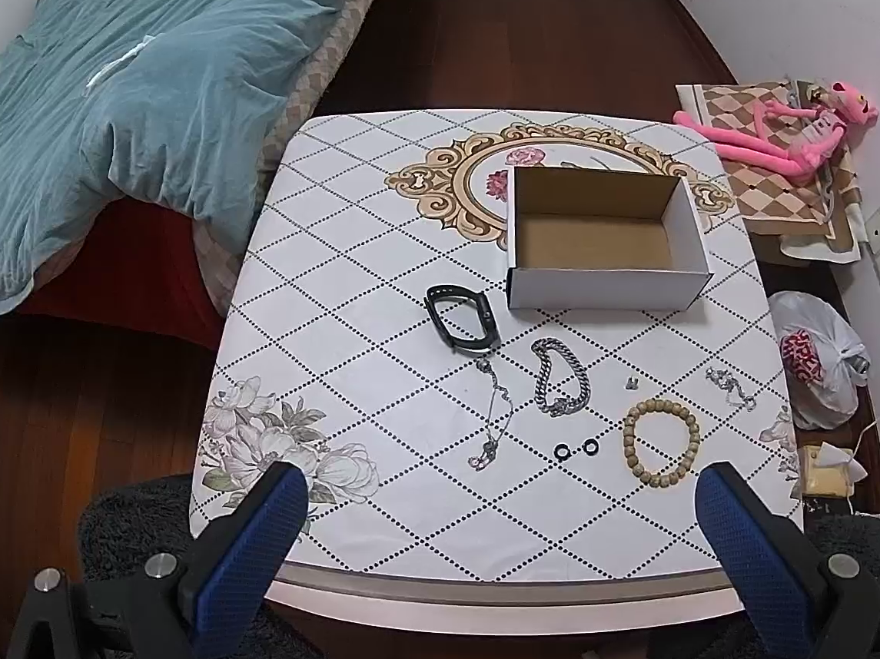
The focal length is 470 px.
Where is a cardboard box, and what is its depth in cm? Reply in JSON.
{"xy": [591, 236], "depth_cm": 48.0}
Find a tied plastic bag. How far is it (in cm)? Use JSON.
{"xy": [825, 358], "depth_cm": 70.9}
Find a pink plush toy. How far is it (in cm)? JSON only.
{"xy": [842, 112], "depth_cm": 71.9}
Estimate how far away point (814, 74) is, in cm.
85.3
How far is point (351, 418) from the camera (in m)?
0.393
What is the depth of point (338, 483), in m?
0.367
